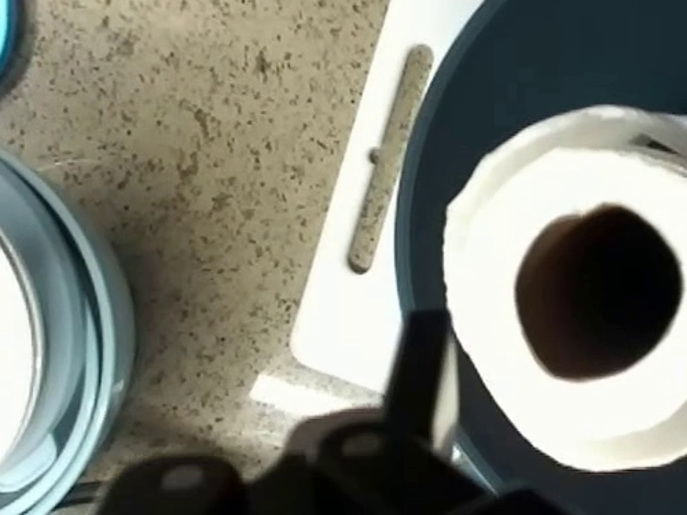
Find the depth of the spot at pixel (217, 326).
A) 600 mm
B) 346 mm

A

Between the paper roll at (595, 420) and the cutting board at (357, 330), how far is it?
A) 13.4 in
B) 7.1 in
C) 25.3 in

A

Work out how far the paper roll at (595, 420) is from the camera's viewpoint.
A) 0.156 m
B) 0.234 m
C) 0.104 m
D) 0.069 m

B

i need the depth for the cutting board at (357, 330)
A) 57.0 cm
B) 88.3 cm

A

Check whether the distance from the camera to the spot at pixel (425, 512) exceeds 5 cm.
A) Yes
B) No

A

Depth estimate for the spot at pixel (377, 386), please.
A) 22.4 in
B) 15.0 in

A

